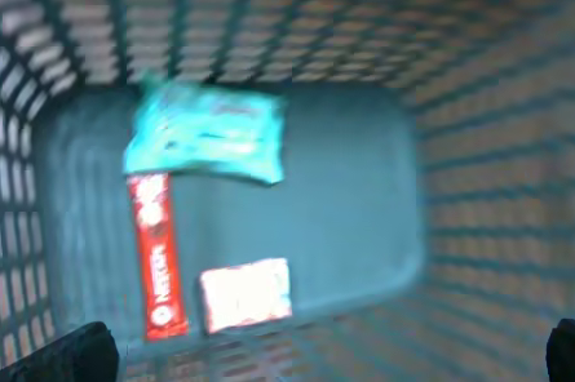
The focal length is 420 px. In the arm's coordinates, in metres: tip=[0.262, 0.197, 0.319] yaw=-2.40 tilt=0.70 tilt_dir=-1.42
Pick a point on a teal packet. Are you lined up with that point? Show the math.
Teal packet: at (207, 133)
Going straight down, the gripper lands at: (185, 268)
Error right in the picture ≈ 0.008 m
Error up in the picture ≈ 0.113 m
Picture right, in the arm's axes = (cos(yaw), sin(yaw)) = (cos(-2.40), sin(-2.40)) = (-0.737, -0.675)
Picture up, in the arm's axes = (-sin(yaw), cos(yaw)) = (0.675, -0.737)
Move = error right × picture right + error up × picture up = 0.008 × (-0.737, -0.675) + 0.113 × (0.675, -0.737) = (0.070, -0.089) m
Target = tip + move = (0.262, 0.197) + (0.070, -0.089) = (0.332, 0.108) m
Length of the move = √(0.070² + (-0.089)²) = 0.113 m
Lined up (within 0.02 m)? 0.113 ≥ 0.02, so no
